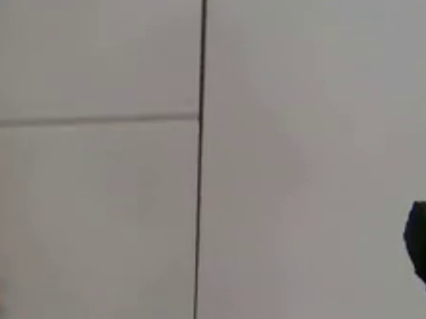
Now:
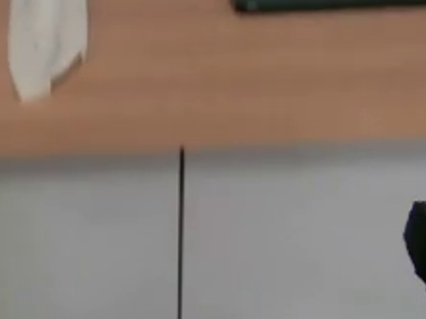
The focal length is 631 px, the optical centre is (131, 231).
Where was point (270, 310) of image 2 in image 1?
[327, 16]
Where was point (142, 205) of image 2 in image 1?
out of view
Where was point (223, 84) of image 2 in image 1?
out of view
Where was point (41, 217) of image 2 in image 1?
out of view
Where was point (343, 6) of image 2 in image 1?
out of view
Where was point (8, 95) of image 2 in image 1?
out of view
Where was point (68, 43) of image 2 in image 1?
out of view
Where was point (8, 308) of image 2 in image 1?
out of view
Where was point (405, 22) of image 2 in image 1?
out of view
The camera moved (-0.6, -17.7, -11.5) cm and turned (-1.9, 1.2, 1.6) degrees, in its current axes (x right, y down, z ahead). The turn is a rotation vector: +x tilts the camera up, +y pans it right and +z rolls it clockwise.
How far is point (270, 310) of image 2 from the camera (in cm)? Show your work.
Same point in image 1: (327, 16)
Lens distortion: small
Without the rotation = (327, 16) rotated by (1.9, -1.2, -1.6) degrees = (308, -11)
Parallax in y = -11 - 310 = -321 px
Pixels from centre = -11 - 231 = -242 px
Depth = (focal length × move down - pixels from centre × move ahead) / parallax = (631 × (-17.7) - (-242) × (-11.5)) / (-321) = (-11168.7 - 2783) / (-321) = -13951.7 / (-321) = 43.5 cm
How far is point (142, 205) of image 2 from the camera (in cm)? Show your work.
Same point in image 1: out of view, so can't triangulate
Depth ≈ 35.7 cm
